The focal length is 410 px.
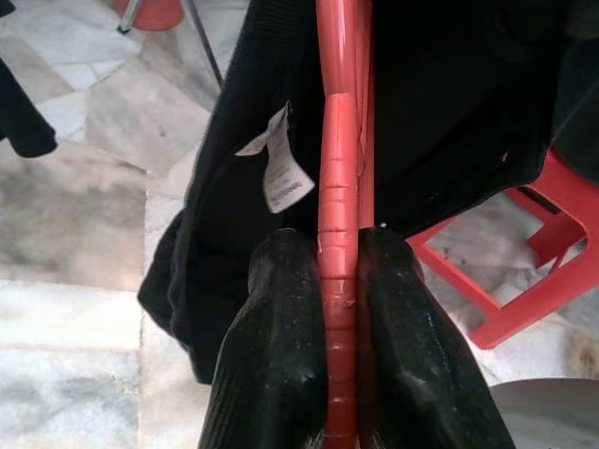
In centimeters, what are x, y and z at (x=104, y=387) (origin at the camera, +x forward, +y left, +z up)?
(71.0, 34.6, -29.0)

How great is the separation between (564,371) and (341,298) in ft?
3.466

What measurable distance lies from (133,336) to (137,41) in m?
0.832

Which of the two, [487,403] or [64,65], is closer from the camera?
[487,403]

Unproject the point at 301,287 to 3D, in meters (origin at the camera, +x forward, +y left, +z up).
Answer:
(0.068, 0.000, -0.011)

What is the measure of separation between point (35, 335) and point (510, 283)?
1.043 m

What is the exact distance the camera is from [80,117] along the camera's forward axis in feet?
3.182

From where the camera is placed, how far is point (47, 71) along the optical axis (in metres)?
1.019

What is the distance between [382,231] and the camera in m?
0.084

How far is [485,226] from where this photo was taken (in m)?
1.069

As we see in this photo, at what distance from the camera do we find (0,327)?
0.725 metres

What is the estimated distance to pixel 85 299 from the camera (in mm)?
777

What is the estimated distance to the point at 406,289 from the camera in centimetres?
6.7

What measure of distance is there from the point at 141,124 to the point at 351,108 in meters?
1.012

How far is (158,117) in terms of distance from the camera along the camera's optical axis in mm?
1016

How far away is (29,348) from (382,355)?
0.848 m

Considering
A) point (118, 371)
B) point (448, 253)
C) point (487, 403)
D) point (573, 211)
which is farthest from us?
point (448, 253)

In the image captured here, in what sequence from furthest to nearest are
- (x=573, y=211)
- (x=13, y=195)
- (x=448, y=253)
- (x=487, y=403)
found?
(x=448, y=253)
(x=13, y=195)
(x=573, y=211)
(x=487, y=403)

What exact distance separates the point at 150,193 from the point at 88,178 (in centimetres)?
14.2

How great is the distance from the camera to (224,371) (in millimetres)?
58

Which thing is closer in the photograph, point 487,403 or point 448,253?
point 487,403

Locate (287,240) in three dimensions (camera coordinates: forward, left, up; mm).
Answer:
(81, 2, -3)

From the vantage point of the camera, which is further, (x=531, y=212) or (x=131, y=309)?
(x=531, y=212)
